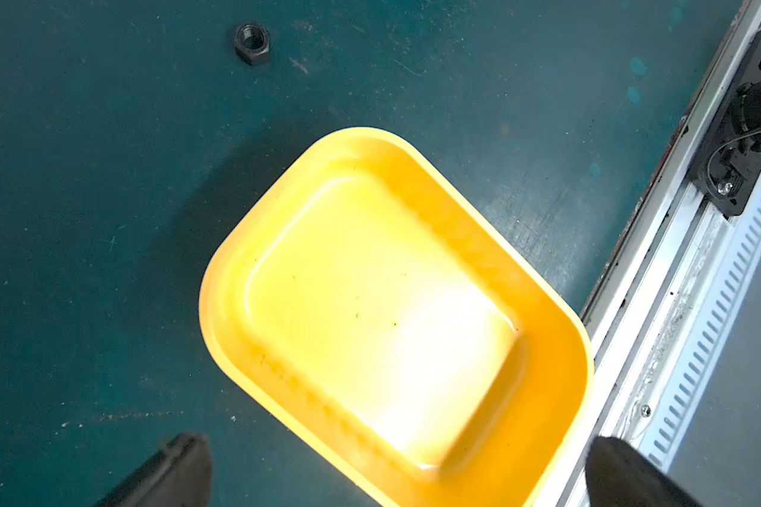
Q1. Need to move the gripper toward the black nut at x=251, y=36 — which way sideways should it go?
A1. left

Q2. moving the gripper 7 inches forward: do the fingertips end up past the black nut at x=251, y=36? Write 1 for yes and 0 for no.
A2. 0

